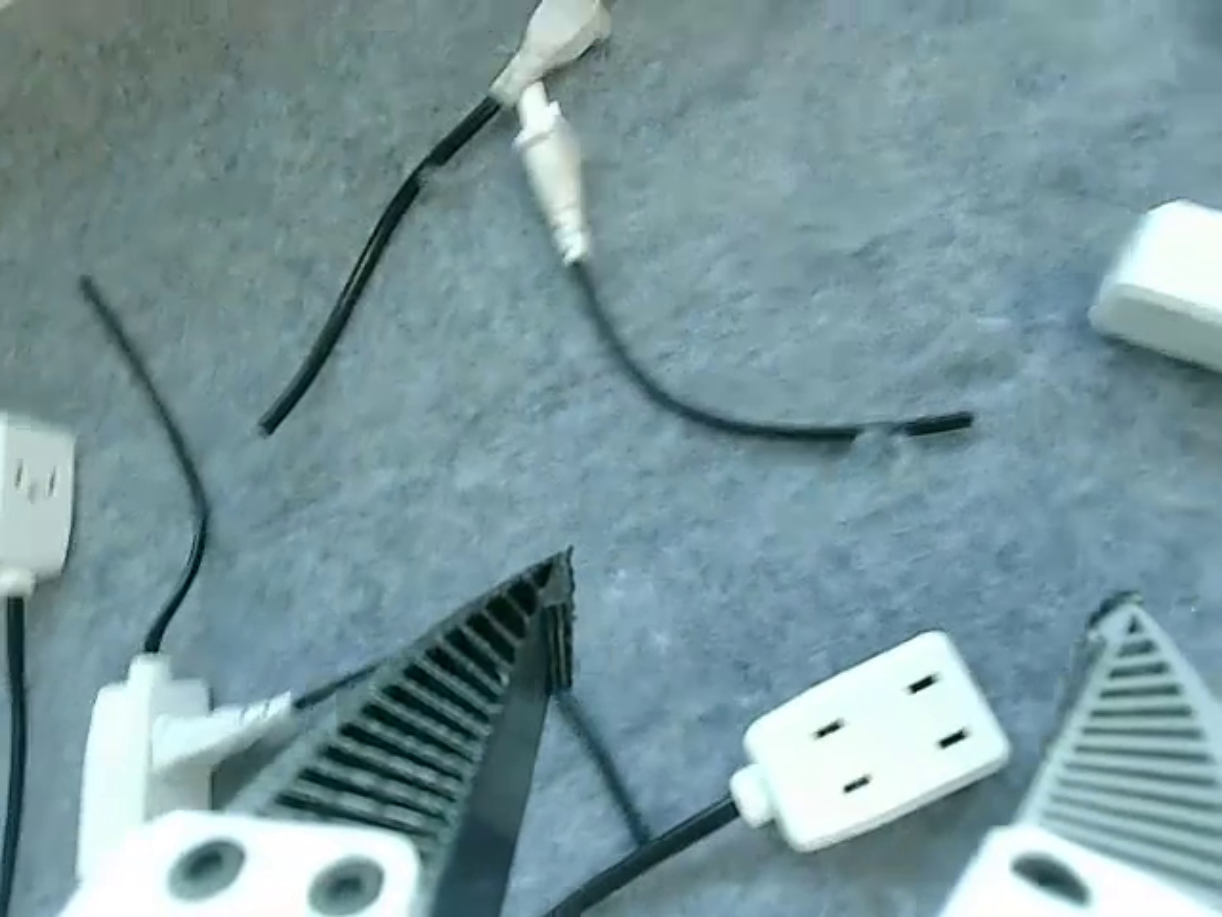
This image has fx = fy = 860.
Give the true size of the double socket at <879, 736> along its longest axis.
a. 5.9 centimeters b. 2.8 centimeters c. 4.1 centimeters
a. 5.9 centimeters
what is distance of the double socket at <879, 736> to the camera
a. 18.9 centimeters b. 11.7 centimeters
a. 18.9 centimeters
